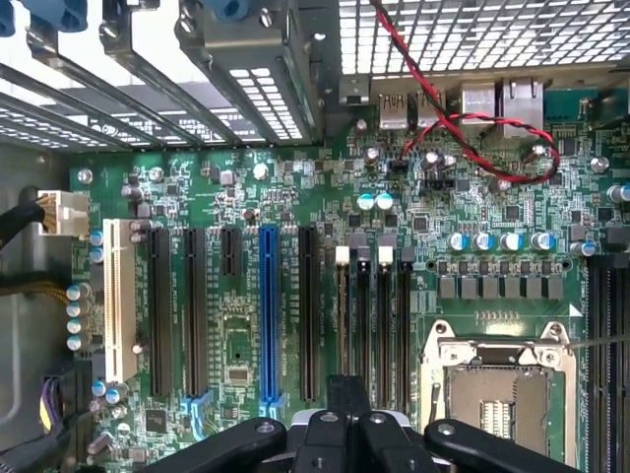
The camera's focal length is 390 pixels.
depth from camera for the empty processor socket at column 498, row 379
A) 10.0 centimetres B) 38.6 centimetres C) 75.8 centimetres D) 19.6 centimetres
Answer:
D
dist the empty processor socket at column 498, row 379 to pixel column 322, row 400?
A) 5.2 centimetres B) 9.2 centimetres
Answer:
B
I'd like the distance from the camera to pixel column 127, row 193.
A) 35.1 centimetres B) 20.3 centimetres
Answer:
B
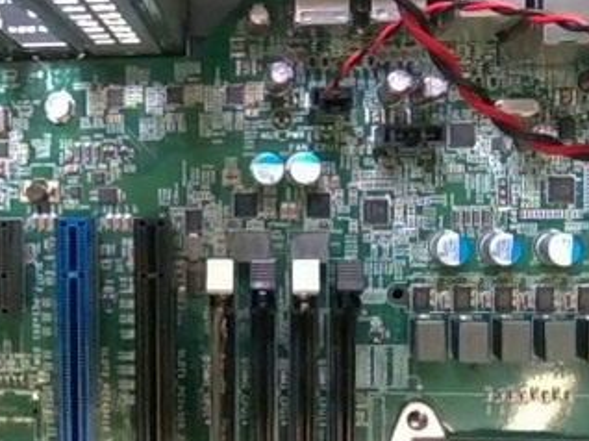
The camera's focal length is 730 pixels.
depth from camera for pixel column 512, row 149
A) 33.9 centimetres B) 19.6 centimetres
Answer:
B
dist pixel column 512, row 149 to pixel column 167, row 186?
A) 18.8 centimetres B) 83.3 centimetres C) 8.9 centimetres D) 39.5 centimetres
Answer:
C
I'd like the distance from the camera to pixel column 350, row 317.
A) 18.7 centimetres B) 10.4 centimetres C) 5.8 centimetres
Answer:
A
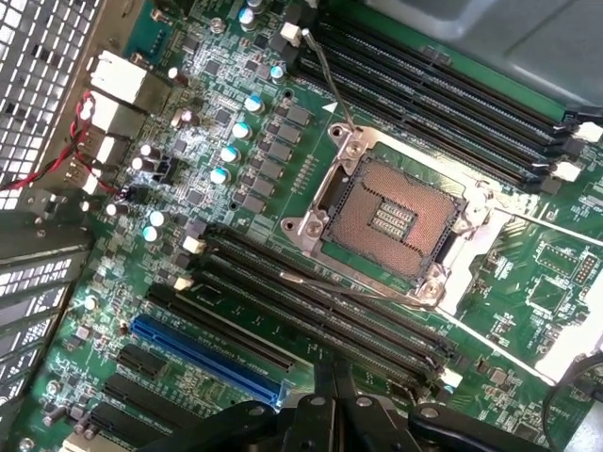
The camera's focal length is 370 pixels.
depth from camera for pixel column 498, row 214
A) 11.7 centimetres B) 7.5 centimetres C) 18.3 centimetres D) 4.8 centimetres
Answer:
C
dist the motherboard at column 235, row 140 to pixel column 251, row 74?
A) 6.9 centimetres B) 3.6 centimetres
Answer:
B
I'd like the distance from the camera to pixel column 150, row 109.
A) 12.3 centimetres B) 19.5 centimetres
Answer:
B
